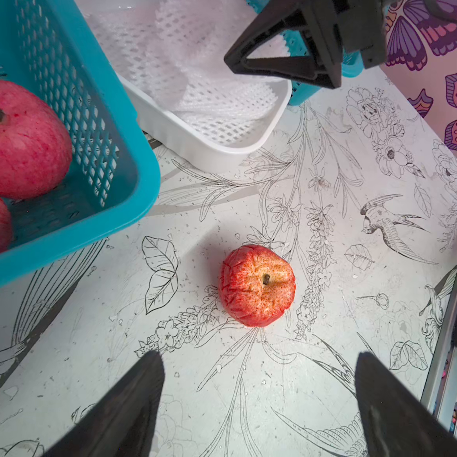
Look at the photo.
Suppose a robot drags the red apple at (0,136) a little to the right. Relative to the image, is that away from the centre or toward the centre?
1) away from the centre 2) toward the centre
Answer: 2
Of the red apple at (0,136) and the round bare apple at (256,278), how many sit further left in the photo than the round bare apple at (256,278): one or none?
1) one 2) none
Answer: 1
